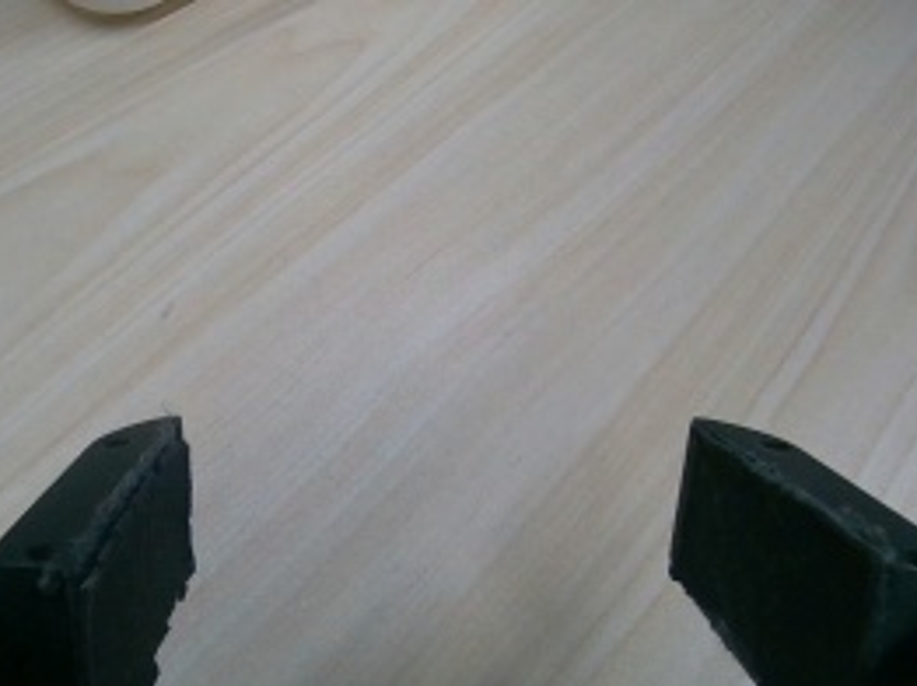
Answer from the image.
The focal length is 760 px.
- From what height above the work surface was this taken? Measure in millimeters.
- The camera is 140mm above the work surface.
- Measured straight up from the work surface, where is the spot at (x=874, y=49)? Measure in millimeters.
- Relative to the work surface, the height of the spot at (x=874, y=49) is 0mm.
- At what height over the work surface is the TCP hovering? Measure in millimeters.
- To bring its tips level with the work surface, the hand must descend 38mm.
